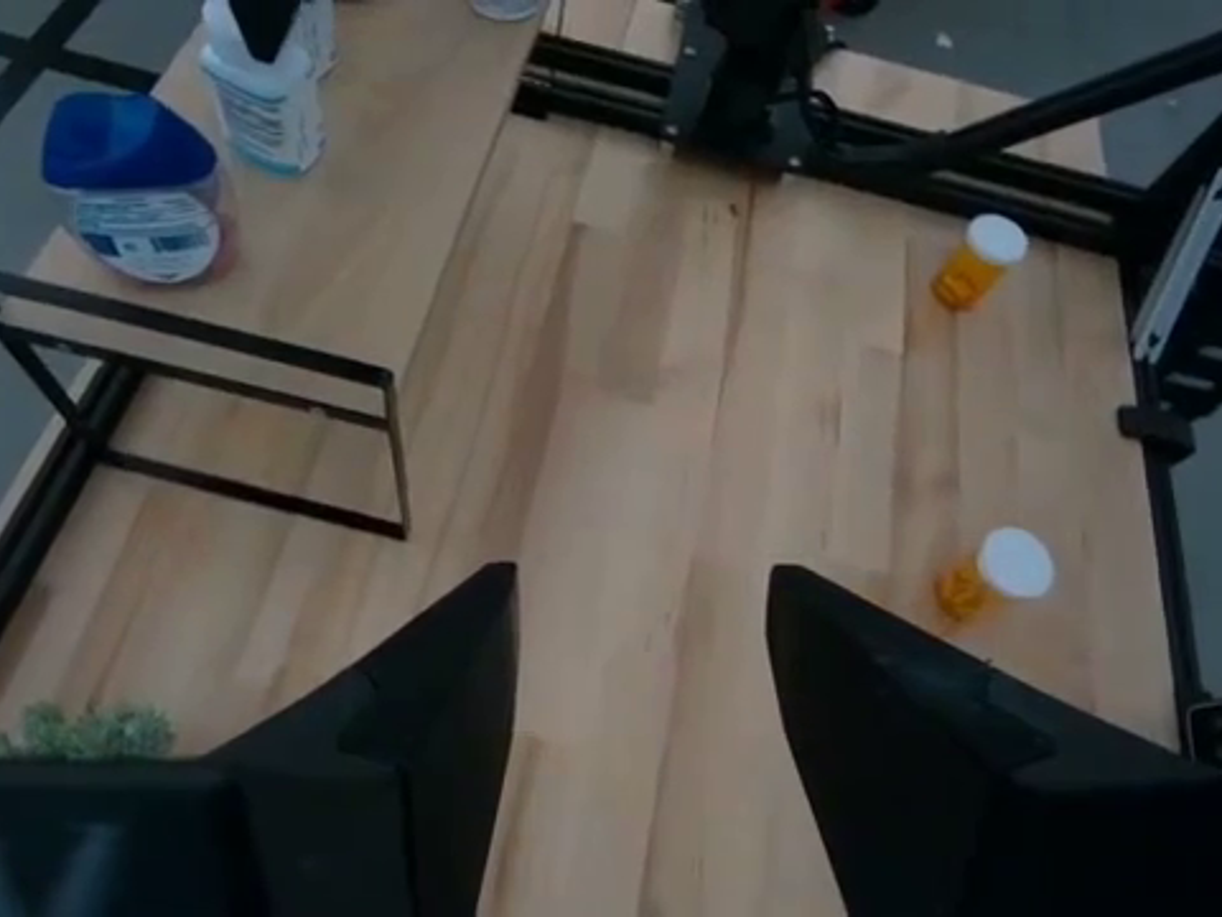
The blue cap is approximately 0.04 m in width.
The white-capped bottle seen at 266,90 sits 0.41 m from the camera.
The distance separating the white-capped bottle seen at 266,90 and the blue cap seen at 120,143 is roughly 0.09 m.
